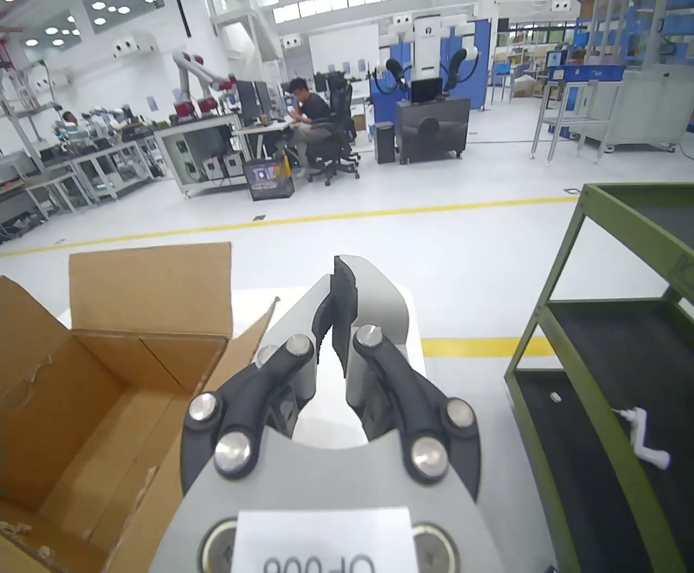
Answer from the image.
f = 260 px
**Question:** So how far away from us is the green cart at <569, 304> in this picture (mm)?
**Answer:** Close to 651 millimeters.

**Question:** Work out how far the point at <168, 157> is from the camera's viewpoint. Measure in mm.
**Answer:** Depth: 3287 millimeters.

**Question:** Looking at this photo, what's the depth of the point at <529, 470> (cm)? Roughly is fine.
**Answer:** 74 centimeters or so.

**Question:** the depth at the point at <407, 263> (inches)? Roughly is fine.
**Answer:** 66 inches from the camera.

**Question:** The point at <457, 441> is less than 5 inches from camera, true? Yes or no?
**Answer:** yes

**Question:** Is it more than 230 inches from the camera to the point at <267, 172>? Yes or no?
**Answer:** no

